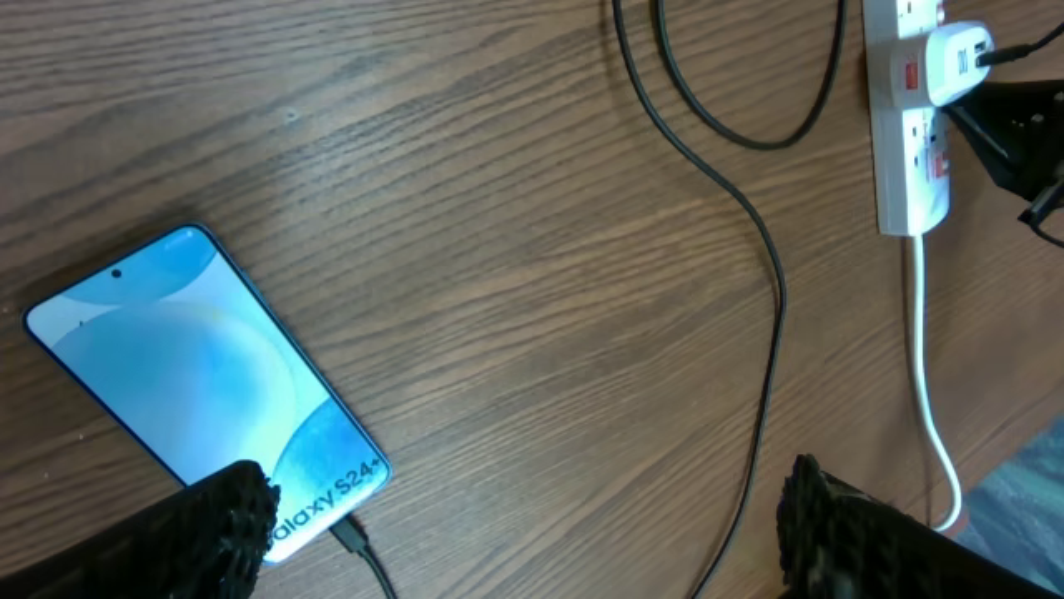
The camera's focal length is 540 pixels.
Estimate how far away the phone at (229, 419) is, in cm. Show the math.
Actual span ≈ 15.5 cm
Endpoints: (107, 266), (319, 531)
Span in pixels = √((319 - 107)² + (531 - 266)²) = 339 px
Distance from the camera = focal length · actual span / span in pixels = 540 · 15.5 / 339 = 24.7 cm
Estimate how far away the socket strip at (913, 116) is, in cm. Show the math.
Actual span ≈ 5.3 cm
Endpoints: (872, 118), (942, 116)
Span in pixels = √((942 - 872)² + (118 - 116)²) = 70 px
Distance from the camera = focal length · actual span / span in pixels = 540 · 5.3 / 70 = 40.9 cm
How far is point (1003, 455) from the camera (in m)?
0.63
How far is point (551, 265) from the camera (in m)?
0.31
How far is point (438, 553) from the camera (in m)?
0.32
